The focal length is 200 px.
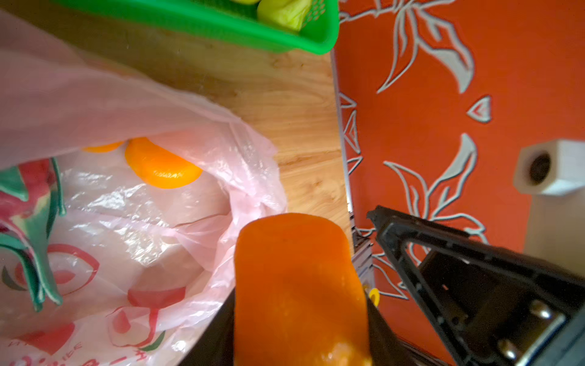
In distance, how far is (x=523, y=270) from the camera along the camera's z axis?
9.4 cm

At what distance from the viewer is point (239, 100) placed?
0.316 m

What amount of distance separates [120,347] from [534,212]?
34.1 centimetres

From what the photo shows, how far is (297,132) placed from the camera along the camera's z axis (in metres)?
0.400

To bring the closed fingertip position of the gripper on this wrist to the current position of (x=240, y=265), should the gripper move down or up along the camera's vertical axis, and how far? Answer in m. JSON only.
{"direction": "up", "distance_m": 0.020}

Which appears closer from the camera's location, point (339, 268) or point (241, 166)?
point (339, 268)

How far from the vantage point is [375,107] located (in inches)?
20.24

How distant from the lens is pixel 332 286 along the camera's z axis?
2.82 inches

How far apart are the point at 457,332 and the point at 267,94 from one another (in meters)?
0.348

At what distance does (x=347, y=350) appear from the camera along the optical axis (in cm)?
6.5

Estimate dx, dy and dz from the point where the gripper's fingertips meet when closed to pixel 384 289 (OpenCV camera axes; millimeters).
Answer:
(257, 260, 505)

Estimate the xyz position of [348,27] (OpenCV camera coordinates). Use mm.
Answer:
(130, -353, 522)

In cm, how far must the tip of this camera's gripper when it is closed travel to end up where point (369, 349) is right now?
3.5

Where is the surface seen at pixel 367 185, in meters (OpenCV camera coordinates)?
(0.196, 0.026, 0.572)

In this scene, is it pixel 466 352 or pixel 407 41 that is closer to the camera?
pixel 466 352

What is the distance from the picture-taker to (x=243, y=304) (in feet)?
0.228

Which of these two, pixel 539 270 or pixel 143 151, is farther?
pixel 143 151

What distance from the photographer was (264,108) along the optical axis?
13.66 inches

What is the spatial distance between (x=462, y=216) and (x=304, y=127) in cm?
37.3

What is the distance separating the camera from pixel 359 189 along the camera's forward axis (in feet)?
1.943

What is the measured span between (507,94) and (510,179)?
0.458 ft

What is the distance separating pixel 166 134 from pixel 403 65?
1.580 ft

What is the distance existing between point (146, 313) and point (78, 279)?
6.9 cm

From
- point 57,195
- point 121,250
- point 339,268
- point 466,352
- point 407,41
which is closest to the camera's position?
point 339,268

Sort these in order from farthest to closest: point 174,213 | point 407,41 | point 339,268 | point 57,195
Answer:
point 407,41
point 174,213
point 57,195
point 339,268

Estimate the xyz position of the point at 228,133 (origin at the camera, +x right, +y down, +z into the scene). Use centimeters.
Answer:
(-6.8, -4.0, 20.5)

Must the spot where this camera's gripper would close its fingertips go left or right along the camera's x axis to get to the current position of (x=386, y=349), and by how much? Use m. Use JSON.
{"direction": "right", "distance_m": 0.027}
